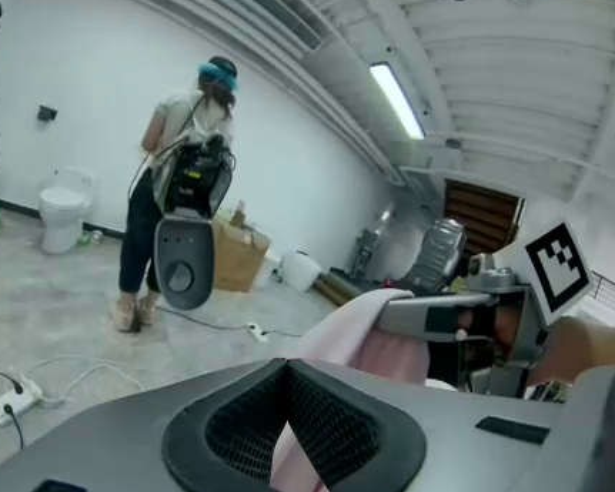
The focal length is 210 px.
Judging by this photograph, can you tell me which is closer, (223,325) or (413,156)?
(223,325)

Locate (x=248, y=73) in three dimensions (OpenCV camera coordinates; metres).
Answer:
(-0.646, -2.079, 2.156)

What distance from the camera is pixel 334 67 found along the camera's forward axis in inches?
90.61

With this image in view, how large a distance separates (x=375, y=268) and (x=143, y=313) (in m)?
5.14

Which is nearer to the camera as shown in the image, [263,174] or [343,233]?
[263,174]

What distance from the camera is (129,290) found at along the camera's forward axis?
903 millimetres

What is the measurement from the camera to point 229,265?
6.572 feet

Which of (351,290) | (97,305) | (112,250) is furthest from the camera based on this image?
(351,290)

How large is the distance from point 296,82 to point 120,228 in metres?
2.61

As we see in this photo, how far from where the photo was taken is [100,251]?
1.47 meters

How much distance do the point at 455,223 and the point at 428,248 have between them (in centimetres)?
59.7

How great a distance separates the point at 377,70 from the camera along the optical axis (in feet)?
5.50

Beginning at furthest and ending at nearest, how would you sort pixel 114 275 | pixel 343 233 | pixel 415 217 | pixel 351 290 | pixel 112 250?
pixel 415 217, pixel 343 233, pixel 351 290, pixel 112 250, pixel 114 275

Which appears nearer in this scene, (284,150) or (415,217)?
(284,150)

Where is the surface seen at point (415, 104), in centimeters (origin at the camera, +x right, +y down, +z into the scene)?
(138.6, -176.6, 236.1)

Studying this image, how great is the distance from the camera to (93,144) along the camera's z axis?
1417 mm

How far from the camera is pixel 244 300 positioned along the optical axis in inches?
81.83

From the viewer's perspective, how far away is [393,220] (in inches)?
206.82

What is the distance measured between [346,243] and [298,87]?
292.5 centimetres

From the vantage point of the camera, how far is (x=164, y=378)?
805 millimetres

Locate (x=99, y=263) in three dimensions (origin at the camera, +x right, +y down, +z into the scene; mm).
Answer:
(-1701, 127, 1319)

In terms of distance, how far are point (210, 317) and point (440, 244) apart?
10.970 feet

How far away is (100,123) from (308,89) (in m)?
2.32
